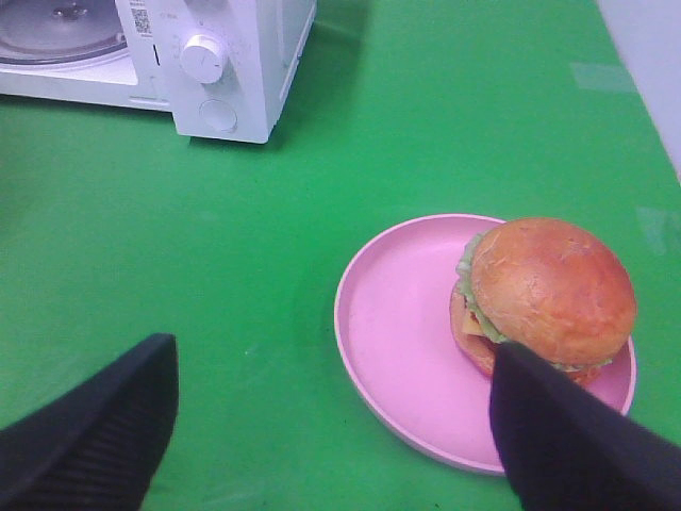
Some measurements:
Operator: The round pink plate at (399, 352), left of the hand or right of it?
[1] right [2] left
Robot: [1] right
